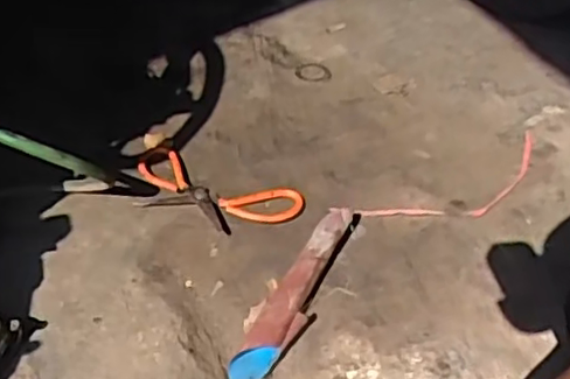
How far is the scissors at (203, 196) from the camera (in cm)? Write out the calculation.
Edges: (136, 164), (301, 213)
True size parallel to the image plane ≈ 20.2 cm
Size in pixels = √((301 − 136)² + (213 − 164)²) = 172 px
Focal length ≈ 720 px
Depth = focal length × true size / size in pixels = 720 × 20.2 / 172 = 84.6 cm
